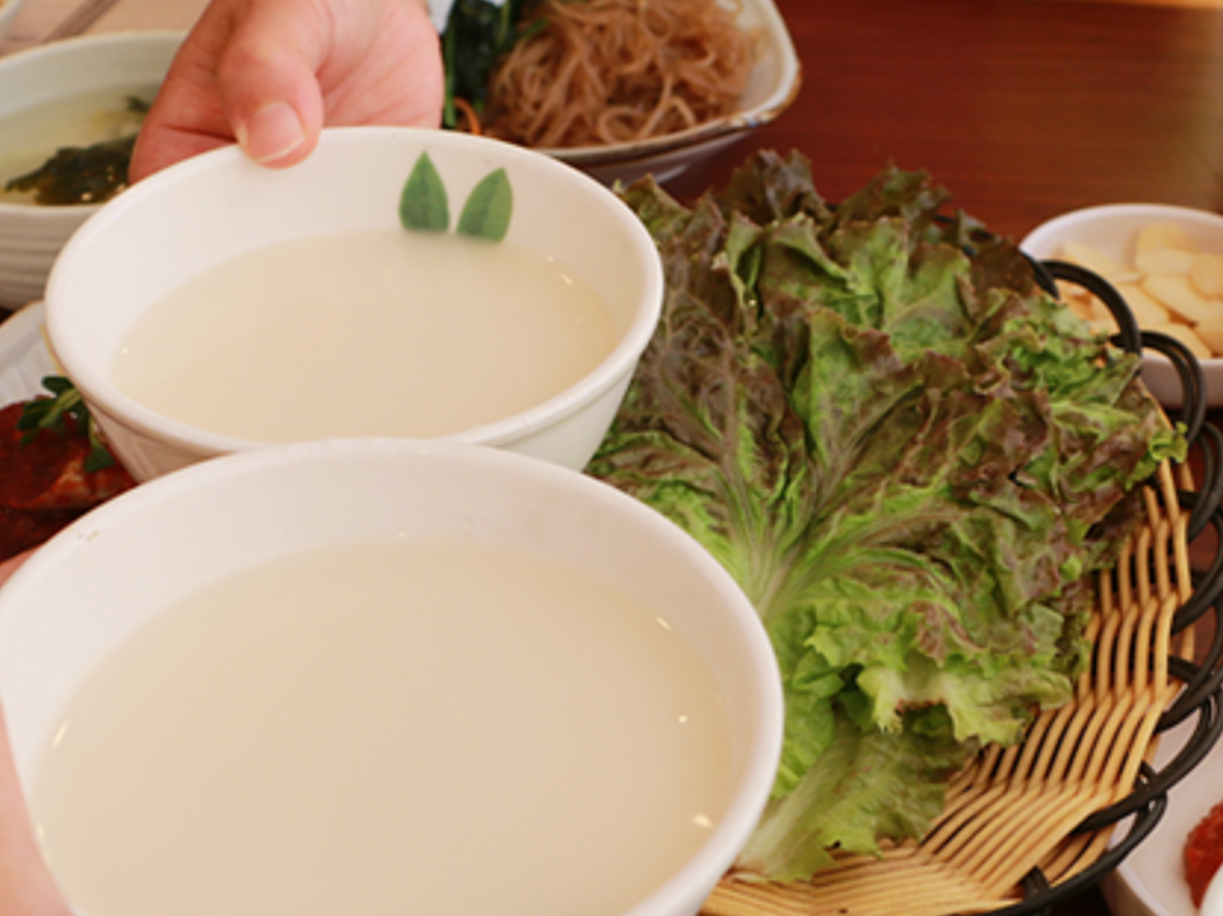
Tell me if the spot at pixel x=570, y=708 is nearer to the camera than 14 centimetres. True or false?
False.
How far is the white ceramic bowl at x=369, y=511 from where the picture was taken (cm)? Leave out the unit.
31.9
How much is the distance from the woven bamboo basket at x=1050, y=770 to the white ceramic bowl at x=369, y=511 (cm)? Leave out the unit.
15.3
